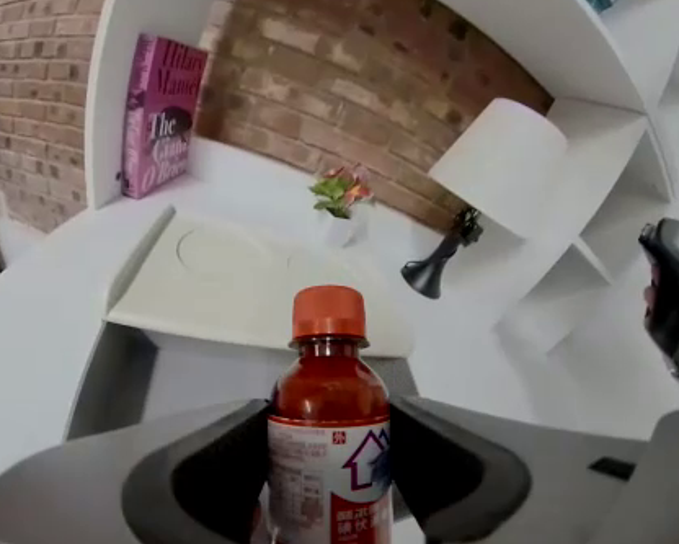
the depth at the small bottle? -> Roughly 6.7 centimeters from the viewpoint.
